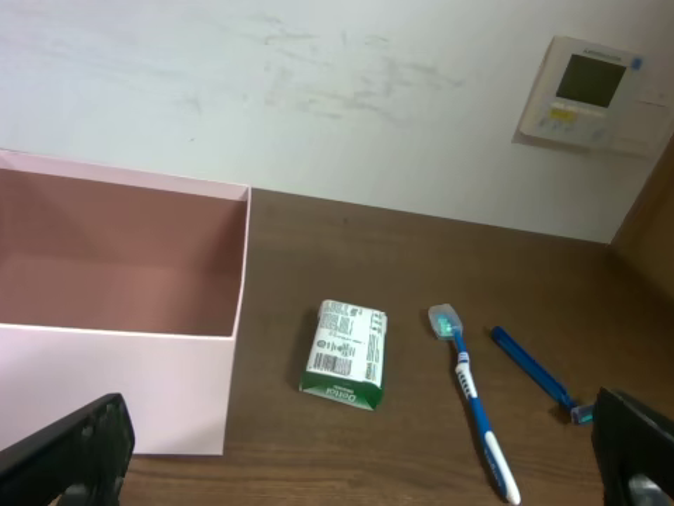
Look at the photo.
**Question:** My fingers vs the box at pixel (75, 259): how far apart, left to right?
A. 24 cm to the left B. 24 cm to the right
**Answer:** A.

